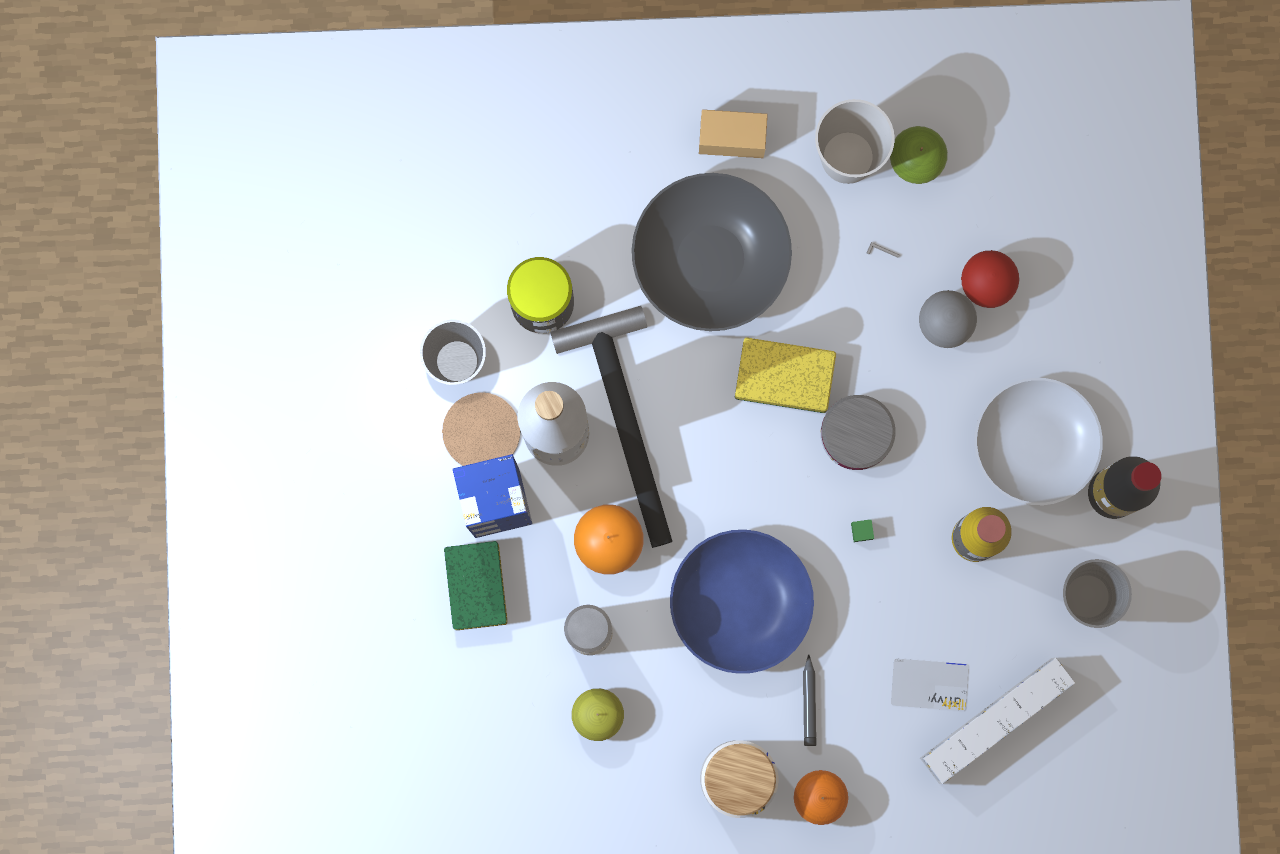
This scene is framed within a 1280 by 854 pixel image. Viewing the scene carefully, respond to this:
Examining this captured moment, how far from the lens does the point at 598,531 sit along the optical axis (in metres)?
3.38

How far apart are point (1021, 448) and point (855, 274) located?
279 mm

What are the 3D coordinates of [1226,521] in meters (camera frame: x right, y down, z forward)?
(0.855, 0.138, 4.347)

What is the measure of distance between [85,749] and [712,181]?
144.5 centimetres

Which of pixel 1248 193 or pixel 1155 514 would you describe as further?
pixel 1248 193

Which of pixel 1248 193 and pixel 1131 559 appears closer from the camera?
pixel 1131 559

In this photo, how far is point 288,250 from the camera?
11.430ft

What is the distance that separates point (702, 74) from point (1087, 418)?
60.3cm

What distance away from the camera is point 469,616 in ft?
11.17

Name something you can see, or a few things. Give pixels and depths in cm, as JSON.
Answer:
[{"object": "bottle", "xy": [981, 534], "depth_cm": 329.0}, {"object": "ball", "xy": [947, 319], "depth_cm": 340.9}]

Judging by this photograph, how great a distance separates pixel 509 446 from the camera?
11.340ft

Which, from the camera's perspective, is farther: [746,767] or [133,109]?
[133,109]

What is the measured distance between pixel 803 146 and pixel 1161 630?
0.70 metres

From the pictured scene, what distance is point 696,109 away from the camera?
3501mm

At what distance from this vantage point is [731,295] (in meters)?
3.47

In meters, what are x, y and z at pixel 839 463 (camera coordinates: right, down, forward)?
(0.230, 0.042, 3.435)

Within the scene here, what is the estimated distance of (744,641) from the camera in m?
3.43

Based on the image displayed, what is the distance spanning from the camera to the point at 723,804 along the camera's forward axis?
3323mm
